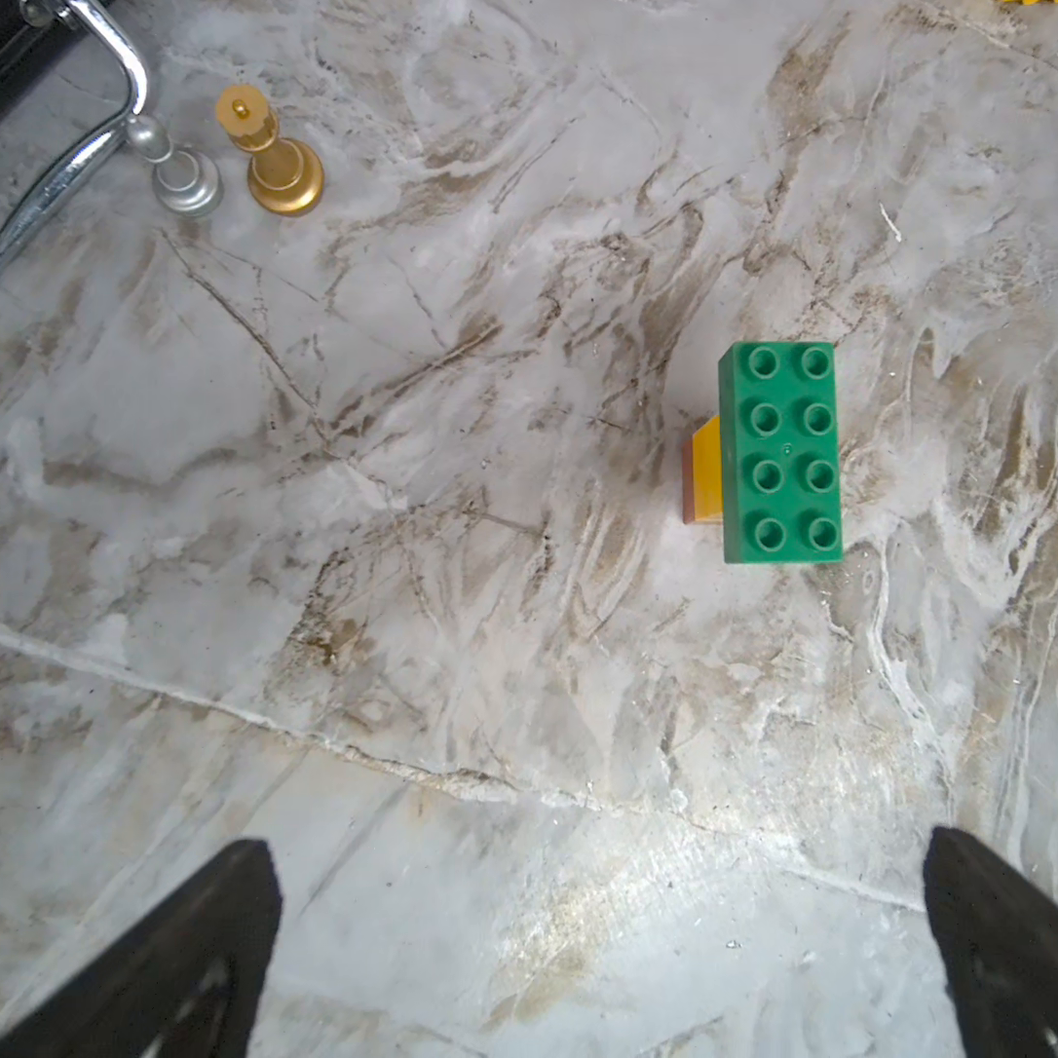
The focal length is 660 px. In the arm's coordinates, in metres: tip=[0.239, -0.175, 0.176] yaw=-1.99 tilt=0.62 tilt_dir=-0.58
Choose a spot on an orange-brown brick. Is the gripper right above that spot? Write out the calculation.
Orange-brown brick: at (697, 497)
Where the gripper would land: (553, 695)
Error right in the image: about 0.053 m
Error up in the image: about 0.071 m
Image right, in the arm's axes = (cos(yaw), sin(yaw)) = (cos(-1.99), sin(-1.99)) = (-0.407, -0.913)
Image up, in the arm's axes = (-sin(yaw), cos(yaw)) = (0.913, -0.407)
Move = error right * image right + error up * image up = 0.053 * (-0.407, -0.913) + 0.071 * (0.913, -0.407) = (0.043, -0.077) m
New position = tip + move = (0.239, -0.175) + (0.043, -0.077) = (0.282, -0.252) m
Length of the move = sqrt(0.043^2 + (-0.077)^2) = 0.088 m
Lined up (within 0.02 m)? 0.088 >= 0.02, so no
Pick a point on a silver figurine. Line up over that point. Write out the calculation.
Silver figurine: at (180, 173)
Where the gripper would land: (553, 695)
Error right in the image: about -0.145 m
Error up in the image: about 0.187 m
Image right, in the arm's axes = (cos(yaw), sin(yaw)) = (cos(-1.99), sin(-1.99)) = (-0.407, -0.913)
Image up, in the arm's axes = (-sin(yaw), cos(yaw)) = (0.913, -0.407)
Move = error right * image right + error up * image up = -0.145 * (-0.407, -0.913) + 0.187 * (0.913, -0.407) = (0.230, 0.056) m
New position = tip + move = (0.239, -0.175) + (0.230, 0.056) = (0.469, -0.119) m
Length of the move = sqrt(0.230^2 + 0.056^2) = 0.237 m
Lined up to begin with (within 0.02 m)? 0.237 >= 0.02, so no
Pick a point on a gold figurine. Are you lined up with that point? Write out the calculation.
Gold figurine: at (272, 158)
Where the gripper would land: (553, 695)
Error right in the image: about -0.107 m
Error up in the image: about 0.189 m
Image right, in the arm's axes = (cos(yaw), sin(yaw)) = (cos(-1.99), sin(-1.99)) = (-0.407, -0.913)
Image up, in the arm's axes = (-sin(yaw), cos(yaw)) = (0.913, -0.407)
Move = error right * image right + error up * image up = -0.107 * (-0.407, -0.913) + 0.189 * (0.913, -0.407) = (0.216, 0.021) m
New position = tip + move = (0.239, -0.175) + (0.216, 0.021) = (0.455, -0.154) m
Length of the move = sqrt(0.216^2 + 0.021^2) = 0.217 m
Lined up (within 0.02 m)? 0.217 >= 0.02, so no
